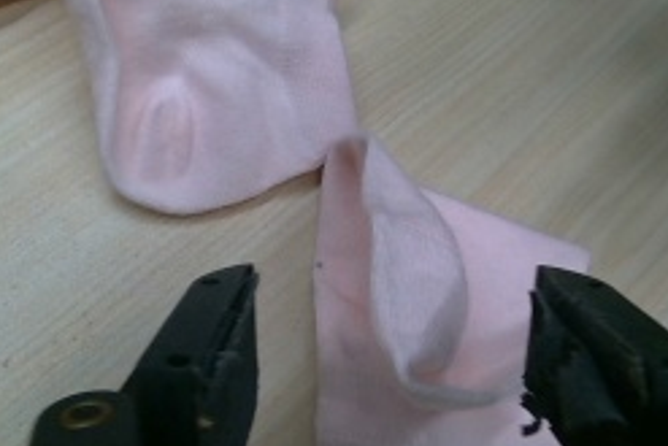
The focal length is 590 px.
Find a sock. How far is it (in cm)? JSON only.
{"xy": [209, 31], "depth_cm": 15.1}
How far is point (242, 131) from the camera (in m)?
0.156
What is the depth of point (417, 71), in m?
0.186
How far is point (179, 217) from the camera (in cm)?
15.4
